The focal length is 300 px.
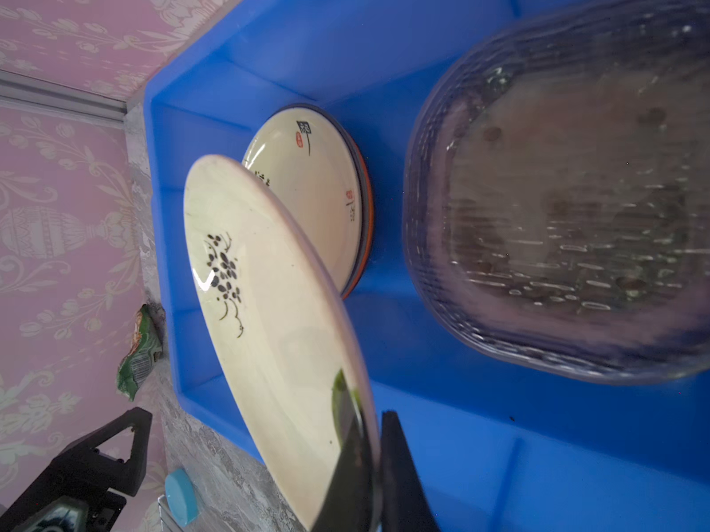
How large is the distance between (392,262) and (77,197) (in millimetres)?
629

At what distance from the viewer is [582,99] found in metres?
0.127

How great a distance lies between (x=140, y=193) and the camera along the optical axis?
1.741ft

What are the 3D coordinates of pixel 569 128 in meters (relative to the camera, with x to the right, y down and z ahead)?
(0.101, -0.061, 0.134)

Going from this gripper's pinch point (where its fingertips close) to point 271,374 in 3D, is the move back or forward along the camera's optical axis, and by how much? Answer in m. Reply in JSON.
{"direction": "forward", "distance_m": 0.078}

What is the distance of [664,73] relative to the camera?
0.353ft

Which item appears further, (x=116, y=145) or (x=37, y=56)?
(x=116, y=145)

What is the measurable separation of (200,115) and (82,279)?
0.486 meters

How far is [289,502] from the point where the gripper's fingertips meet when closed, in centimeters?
8.8

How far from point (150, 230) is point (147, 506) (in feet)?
1.752

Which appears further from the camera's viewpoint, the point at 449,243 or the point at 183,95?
the point at 183,95

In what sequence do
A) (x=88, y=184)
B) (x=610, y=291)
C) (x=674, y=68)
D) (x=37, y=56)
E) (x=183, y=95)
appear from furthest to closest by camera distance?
(x=88, y=184) → (x=37, y=56) → (x=183, y=95) → (x=610, y=291) → (x=674, y=68)

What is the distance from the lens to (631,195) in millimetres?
124

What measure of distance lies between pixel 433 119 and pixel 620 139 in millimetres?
84

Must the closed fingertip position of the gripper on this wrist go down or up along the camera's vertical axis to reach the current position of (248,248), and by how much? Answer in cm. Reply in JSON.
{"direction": "up", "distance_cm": 5.7}

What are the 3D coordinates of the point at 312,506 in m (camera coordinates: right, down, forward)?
(-0.019, 0.101, 0.137)

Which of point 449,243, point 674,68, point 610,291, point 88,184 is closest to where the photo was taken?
point 674,68

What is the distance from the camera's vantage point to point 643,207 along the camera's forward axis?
12.2 centimetres

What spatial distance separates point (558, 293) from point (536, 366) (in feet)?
0.118

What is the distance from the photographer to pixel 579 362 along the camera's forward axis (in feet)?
0.430

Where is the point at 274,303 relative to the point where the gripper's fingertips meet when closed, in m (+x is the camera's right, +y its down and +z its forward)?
(-0.045, -0.031, 0.059)

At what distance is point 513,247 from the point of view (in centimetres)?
15.6

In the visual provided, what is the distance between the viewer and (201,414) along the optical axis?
0.240 m

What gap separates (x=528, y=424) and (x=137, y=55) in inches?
24.39

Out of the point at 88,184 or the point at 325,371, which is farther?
the point at 88,184

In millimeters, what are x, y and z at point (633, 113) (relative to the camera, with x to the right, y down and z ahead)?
(119, -61, 119)

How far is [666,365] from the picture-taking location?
113 millimetres
